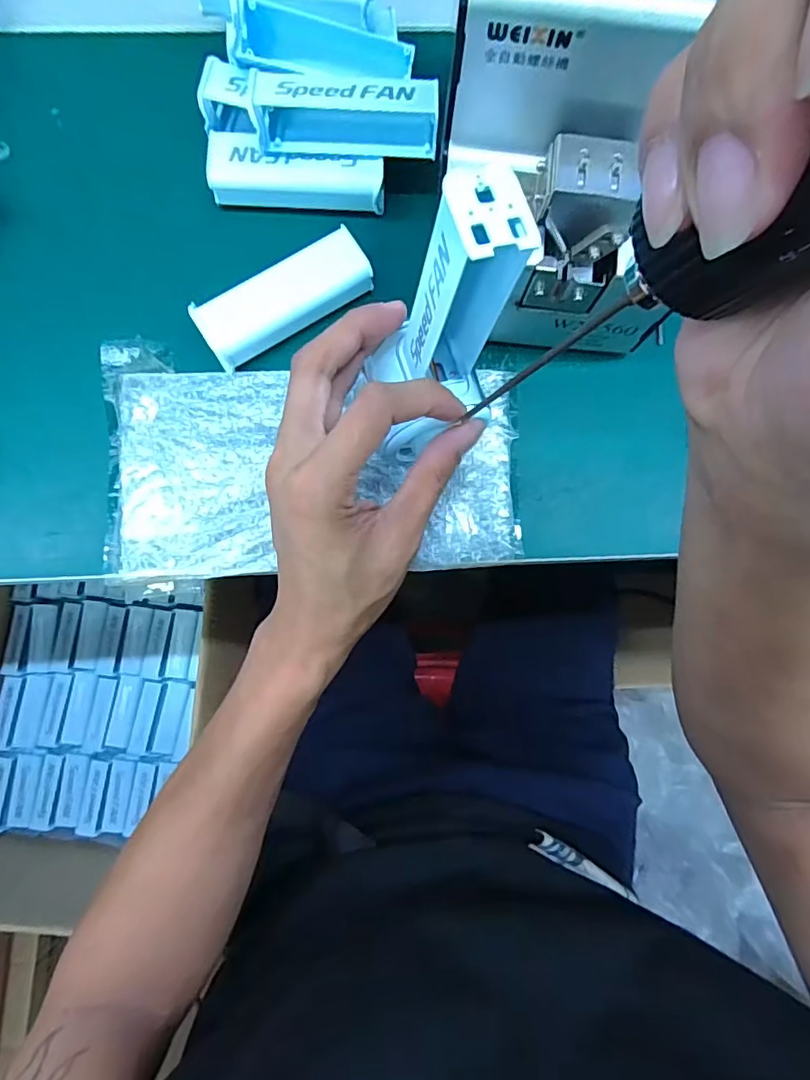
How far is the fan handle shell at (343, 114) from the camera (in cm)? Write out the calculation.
Endpoints: (250, 111), (438, 121)
Actual span ≈ 10.4 cm
Span in the image = √((438 - 250)² + (121 - 111)²) = 188 px
Focal length ≈ 540 px
Depth = focal length · actual span / span in the image = 540 · 10.4 / 188 = 29.9 cm
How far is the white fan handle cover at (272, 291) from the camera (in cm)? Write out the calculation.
Endpoints: (205, 342), (362, 250)
Actual span ≈ 10.4 cm
Span in the image = √((362 - 205)² + (342 - 250)²) = 182 px
Depth = focal length · actual span / span in the image = 540 · 10.4 / 182 = 30.9 cm
